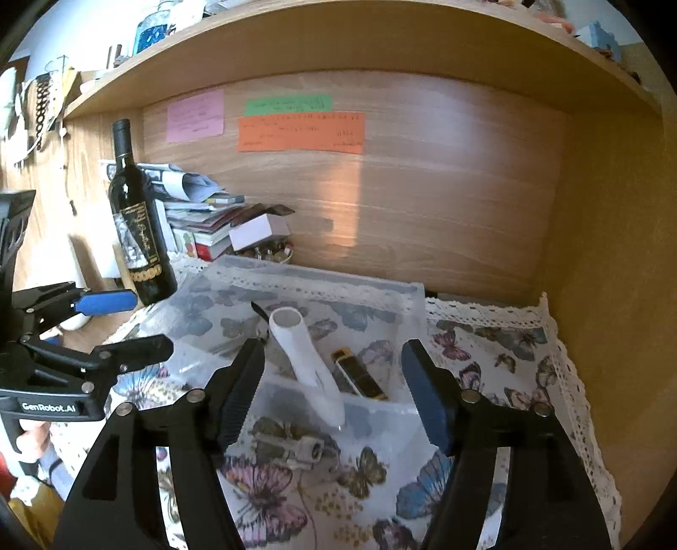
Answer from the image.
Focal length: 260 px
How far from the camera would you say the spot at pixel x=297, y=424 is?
It's about 20.3 centimeters away.

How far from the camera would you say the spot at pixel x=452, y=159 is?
It's about 31.0 centimeters away.

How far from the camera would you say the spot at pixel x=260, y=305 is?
It's about 35.0 centimeters away.

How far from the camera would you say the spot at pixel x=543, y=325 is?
It's about 27.7 centimeters away.

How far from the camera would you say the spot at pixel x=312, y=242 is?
It's about 43.0 centimeters away.

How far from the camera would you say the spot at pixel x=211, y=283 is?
It's about 36.5 centimeters away.

